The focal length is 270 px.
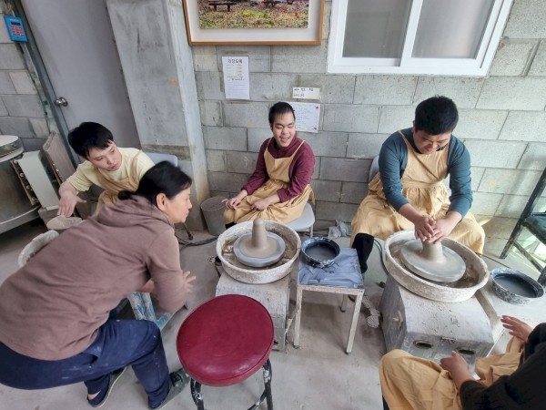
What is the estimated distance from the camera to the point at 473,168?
218 centimetres

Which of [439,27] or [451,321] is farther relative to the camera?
[439,27]

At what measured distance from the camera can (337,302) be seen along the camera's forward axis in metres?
1.95

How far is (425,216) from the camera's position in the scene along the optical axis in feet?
4.88

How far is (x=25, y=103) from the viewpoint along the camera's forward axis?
2.63m

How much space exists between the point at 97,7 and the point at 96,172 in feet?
4.77

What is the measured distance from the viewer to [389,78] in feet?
6.53

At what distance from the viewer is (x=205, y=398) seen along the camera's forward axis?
140 cm

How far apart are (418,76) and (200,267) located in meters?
2.23

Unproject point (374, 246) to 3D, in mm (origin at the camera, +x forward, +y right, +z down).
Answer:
(2486, 934, 381)

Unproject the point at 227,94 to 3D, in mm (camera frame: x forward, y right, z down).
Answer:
(2268, -386, -928)

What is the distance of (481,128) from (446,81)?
0.46 m

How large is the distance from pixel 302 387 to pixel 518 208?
2.26 meters

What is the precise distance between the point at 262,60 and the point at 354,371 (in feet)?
7.23

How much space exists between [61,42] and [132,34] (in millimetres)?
1006

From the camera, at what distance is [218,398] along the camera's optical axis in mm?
1403

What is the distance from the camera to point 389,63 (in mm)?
1995

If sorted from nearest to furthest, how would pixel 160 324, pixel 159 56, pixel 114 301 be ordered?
pixel 114 301, pixel 160 324, pixel 159 56

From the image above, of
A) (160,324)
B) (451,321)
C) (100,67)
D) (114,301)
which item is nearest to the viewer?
(114,301)

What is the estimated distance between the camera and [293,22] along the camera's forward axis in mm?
1922

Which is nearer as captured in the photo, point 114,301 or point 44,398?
point 114,301

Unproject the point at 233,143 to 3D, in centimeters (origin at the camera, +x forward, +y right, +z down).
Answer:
(248, -36, -56)
